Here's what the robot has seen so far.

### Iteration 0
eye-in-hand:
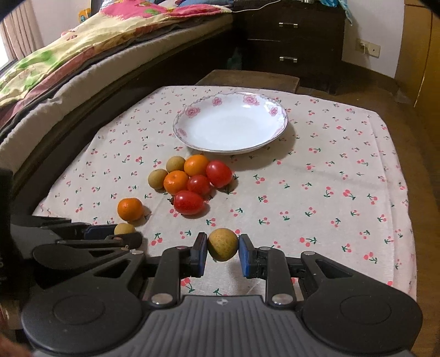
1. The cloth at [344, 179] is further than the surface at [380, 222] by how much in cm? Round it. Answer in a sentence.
The difference in camera distance, the cloth at [344, 179] minus the surface at [380, 222], is 5 cm.
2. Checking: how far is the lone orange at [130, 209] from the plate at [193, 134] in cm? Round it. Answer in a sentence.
A straight line from the lone orange at [130, 209] to the plate at [193, 134] would be 17 cm long.
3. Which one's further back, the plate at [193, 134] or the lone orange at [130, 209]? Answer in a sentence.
Of the plate at [193, 134] and the lone orange at [130, 209], the more remote from the camera is the plate.
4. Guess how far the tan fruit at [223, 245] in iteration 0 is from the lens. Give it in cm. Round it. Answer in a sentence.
The camera depth at the tan fruit at [223, 245] in iteration 0 is 14 cm.

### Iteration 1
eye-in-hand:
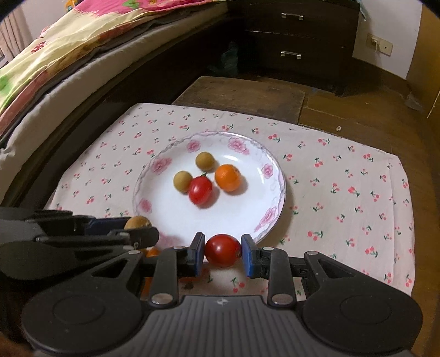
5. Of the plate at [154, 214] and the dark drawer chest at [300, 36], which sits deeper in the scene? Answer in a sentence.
Comparing the plate at [154, 214] with the dark drawer chest at [300, 36], the object at greater depth is the dark drawer chest.
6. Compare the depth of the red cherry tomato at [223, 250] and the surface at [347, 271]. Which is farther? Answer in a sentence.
Depth comparison of the red cherry tomato at [223, 250] and the surface at [347, 271]: the farther is the red cherry tomato at [223, 250].
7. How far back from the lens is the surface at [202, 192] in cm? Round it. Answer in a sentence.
The surface at [202, 192] has a depth from the camera of 25 cm.
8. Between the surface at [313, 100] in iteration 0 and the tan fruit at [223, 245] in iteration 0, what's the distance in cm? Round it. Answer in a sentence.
The distance from the surface at [313, 100] in iteration 0 to the tan fruit at [223, 245] in iteration 0 is 39 cm.
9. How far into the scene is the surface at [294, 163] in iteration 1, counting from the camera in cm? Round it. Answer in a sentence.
The distance between the lens and the surface at [294, 163] in iteration 1 is 29 cm.
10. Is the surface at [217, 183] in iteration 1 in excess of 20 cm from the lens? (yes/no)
Yes.
